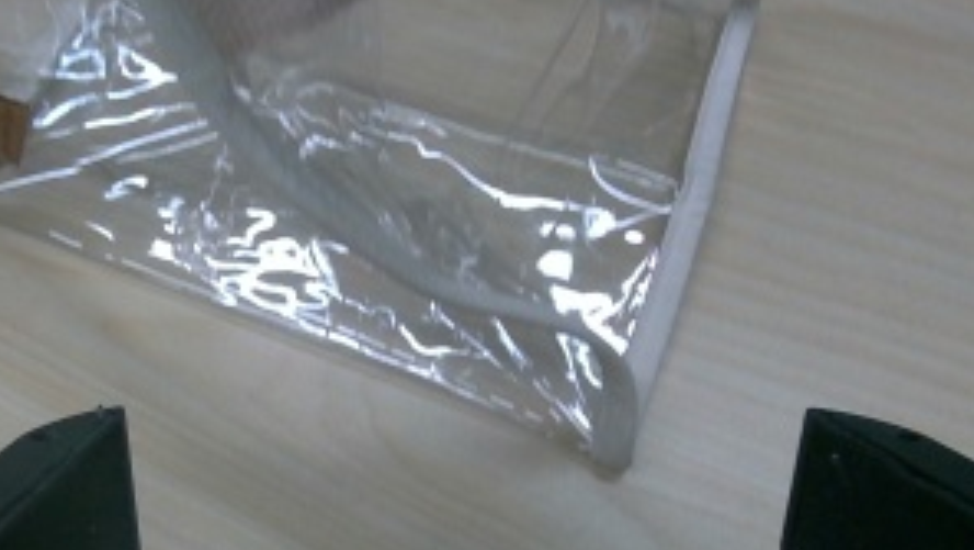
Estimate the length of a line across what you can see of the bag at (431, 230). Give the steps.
Physical span ≈ 22.7 cm
Endpoints: (18, 230), (699, 230)
Span in the image = 699 - 18 = 681 px
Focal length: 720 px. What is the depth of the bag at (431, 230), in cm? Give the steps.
Distance = focal length × physical span / span in the image = 720 × 22.7 / 681 = 24.0 cm
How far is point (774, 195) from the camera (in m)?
0.236
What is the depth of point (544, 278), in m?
0.225
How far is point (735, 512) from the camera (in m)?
0.191
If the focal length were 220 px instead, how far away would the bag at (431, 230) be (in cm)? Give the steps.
Distance = focal length × physical span / span in the image = 220 × 22.7 / 681 = 7.3 cm
